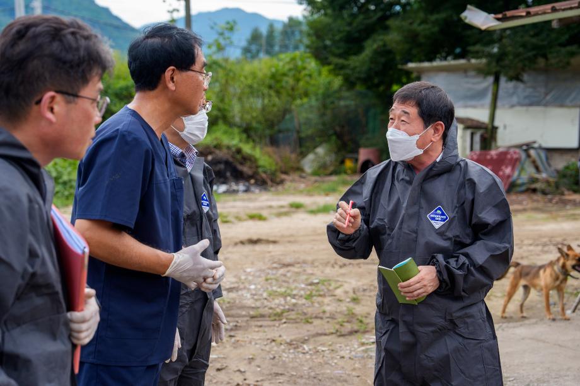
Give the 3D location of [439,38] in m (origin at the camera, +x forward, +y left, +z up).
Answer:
(18.03, -4.59, 4.77)

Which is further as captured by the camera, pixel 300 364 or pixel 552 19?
pixel 552 19

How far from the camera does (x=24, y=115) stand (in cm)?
153

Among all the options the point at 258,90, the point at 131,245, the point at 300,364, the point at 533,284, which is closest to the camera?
the point at 131,245

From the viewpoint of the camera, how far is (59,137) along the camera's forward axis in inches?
63.0

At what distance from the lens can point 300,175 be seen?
20.6 metres

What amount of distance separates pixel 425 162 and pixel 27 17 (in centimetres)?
207

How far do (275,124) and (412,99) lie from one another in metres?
20.4

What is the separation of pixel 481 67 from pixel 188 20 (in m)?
8.82

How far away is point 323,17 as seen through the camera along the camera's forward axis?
2150cm

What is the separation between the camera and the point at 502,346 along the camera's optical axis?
5.18 meters

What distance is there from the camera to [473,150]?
1733cm

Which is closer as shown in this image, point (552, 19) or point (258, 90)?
point (552, 19)

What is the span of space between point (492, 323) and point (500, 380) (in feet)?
0.95

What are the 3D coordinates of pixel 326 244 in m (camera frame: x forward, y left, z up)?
(9.72, -0.60, -0.85)

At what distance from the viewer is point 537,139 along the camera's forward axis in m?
17.3

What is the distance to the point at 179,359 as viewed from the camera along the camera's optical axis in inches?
118

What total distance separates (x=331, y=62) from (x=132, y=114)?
64.1 feet

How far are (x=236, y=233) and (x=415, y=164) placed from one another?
762 cm

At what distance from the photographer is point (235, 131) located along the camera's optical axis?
21.2 metres

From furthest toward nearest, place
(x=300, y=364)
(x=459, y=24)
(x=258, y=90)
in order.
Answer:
(x=258, y=90) > (x=459, y=24) > (x=300, y=364)

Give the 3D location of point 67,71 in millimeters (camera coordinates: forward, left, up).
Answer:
(1576, 597, 327)

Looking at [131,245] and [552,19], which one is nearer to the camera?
[131,245]
